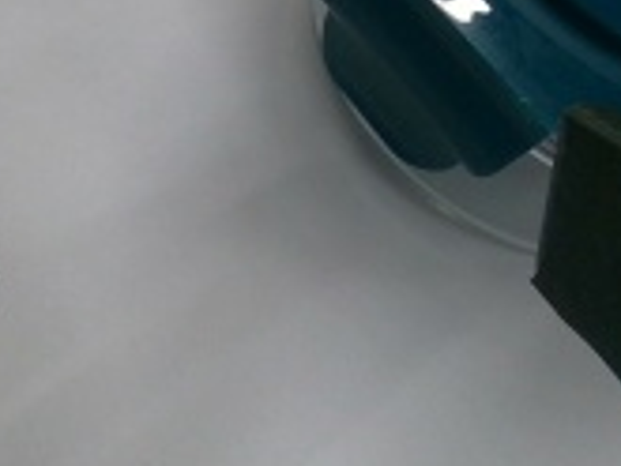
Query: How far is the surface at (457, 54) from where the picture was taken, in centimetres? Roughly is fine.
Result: 13
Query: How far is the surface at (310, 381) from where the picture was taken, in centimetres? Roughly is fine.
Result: 17
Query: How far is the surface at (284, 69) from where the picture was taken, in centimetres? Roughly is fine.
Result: 21
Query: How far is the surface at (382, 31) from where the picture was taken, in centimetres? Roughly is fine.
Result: 14
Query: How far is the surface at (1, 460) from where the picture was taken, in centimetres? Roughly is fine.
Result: 15
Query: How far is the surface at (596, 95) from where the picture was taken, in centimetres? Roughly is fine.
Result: 14
